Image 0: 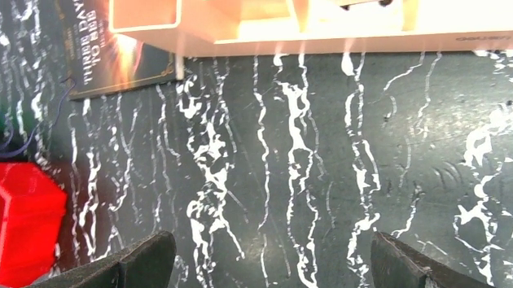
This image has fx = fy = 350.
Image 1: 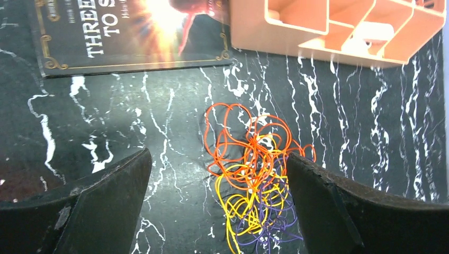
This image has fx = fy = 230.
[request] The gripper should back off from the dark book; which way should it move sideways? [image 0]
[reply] Right.
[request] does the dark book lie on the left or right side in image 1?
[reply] Left.
